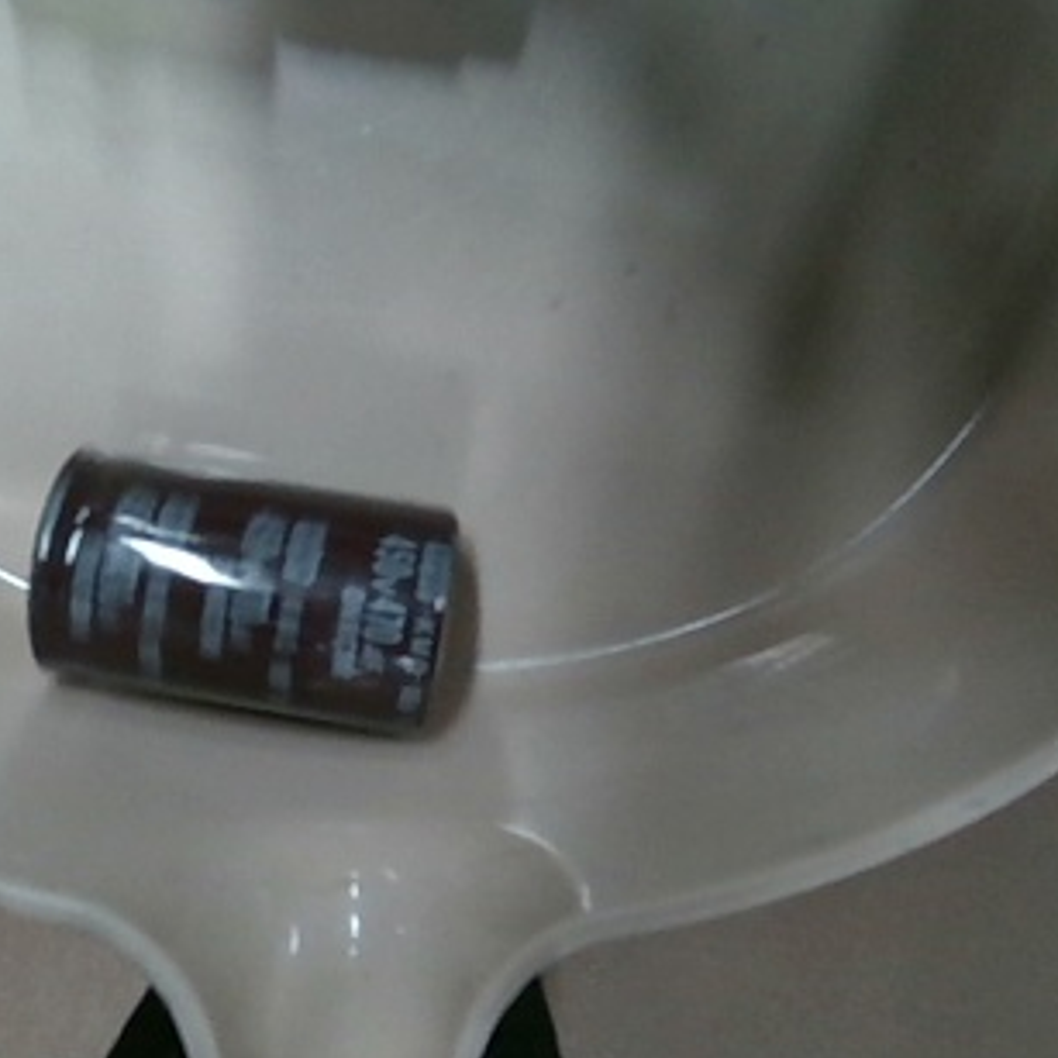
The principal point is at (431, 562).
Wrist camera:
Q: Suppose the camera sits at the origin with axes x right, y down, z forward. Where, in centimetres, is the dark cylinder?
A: (-2.4, 0.4, 17.4)
